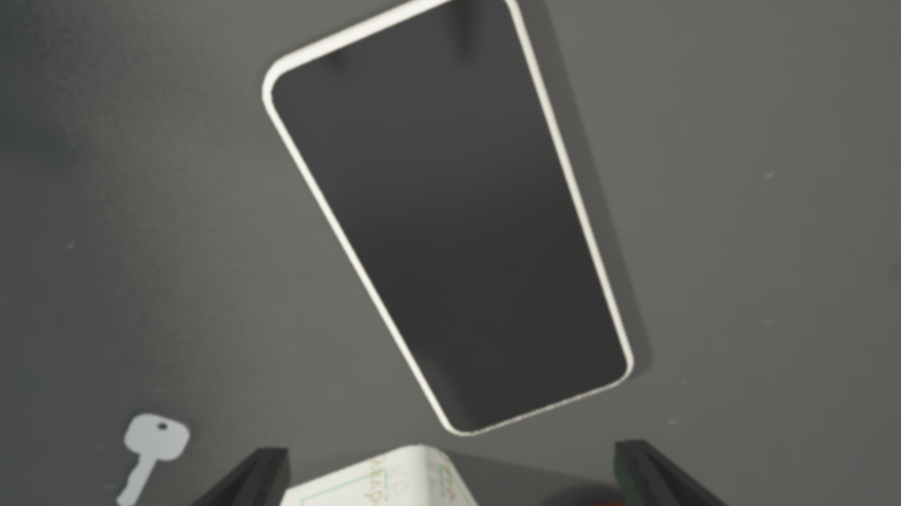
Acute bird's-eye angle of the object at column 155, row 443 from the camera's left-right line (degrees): 60°
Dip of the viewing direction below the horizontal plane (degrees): 59°
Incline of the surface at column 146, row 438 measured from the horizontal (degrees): 0°
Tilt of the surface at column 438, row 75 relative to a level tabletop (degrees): 0°
